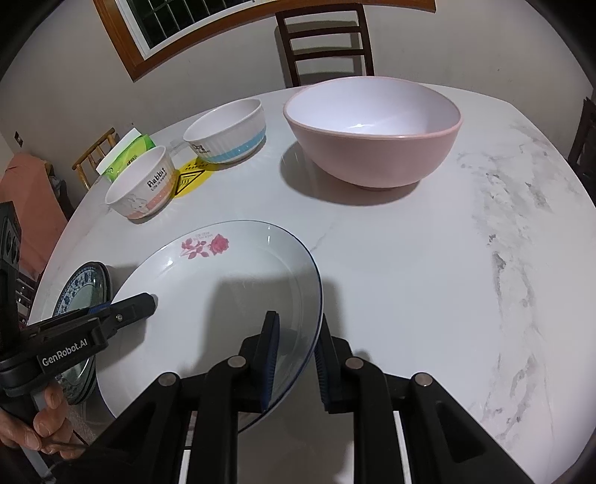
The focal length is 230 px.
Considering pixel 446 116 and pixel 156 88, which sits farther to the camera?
pixel 156 88

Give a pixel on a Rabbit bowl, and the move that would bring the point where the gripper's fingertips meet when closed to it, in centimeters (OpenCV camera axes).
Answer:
(143,182), offset (-17.9, -12.4, 8.8)

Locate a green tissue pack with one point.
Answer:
(126, 152)

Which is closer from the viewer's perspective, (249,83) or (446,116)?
(446,116)

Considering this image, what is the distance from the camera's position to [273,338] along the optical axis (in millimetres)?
95

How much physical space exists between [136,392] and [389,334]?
0.616 ft

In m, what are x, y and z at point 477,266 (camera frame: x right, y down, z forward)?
(0.143, 0.007, 0.136)

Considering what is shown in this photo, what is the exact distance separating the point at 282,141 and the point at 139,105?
1.285 metres

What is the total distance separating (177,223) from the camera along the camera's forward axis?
0.245 meters

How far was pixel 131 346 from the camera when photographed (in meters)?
0.144

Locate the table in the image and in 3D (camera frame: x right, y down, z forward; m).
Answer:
[465,260], at (0.133, 0.003, 0.141)

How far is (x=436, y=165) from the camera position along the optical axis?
137 millimetres

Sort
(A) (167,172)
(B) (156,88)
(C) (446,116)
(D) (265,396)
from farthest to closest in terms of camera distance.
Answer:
1. (B) (156,88)
2. (A) (167,172)
3. (C) (446,116)
4. (D) (265,396)

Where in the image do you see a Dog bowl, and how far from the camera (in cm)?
[227, 130], 22.0 cm

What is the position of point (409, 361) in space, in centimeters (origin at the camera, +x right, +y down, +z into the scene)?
(7.2, 6.5, 11.9)

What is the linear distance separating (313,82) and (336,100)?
0.914m

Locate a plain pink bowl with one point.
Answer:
[372,130]

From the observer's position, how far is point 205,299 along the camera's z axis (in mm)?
162

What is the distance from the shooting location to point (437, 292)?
0.137 meters

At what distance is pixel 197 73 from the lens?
77.7 centimetres

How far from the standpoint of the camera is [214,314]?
153 mm

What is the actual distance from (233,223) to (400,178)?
0.432 ft
